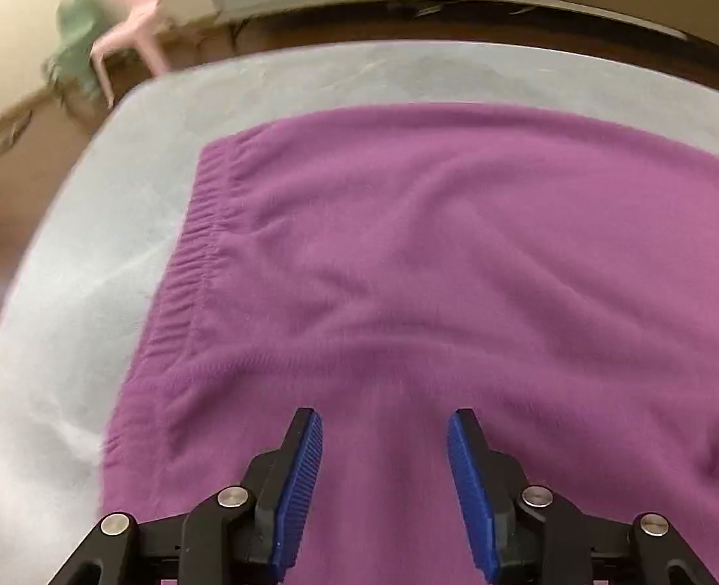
How far does the spot at (397,371) lie from the point of view of this shot? (Unit: centimeters) Round it. Leave out the unit.
15

Depth reading at the grey-white table near (58,329)? (Unit: centimeters) Round it. Leave out the unit.
21

what's the real distance the spot at (460,550) to the grey-white table near (58,329)
(Unit: centimeters) Round it. Leave out the unit.
26

